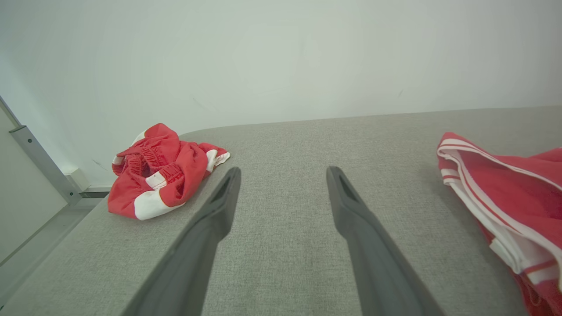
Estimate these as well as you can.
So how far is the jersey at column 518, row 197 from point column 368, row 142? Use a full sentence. distance from the jersey at column 518, row 197 to point column 368, row 142 is roughly 18.1 centimetres
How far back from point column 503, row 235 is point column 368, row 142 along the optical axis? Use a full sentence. The distance from the camera to point column 368, row 142 exceeds that to point column 503, row 235 by 16.6 centimetres.
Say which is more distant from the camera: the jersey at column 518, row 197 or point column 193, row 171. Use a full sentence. As for the jersey at column 518, row 197 and point column 193, row 171, the farther away is point column 193, row 171.
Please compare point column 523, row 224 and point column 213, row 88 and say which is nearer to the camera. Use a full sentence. Comparing how far point column 523, row 224 and point column 213, row 88 are from the camera, the nearer is point column 523, row 224.
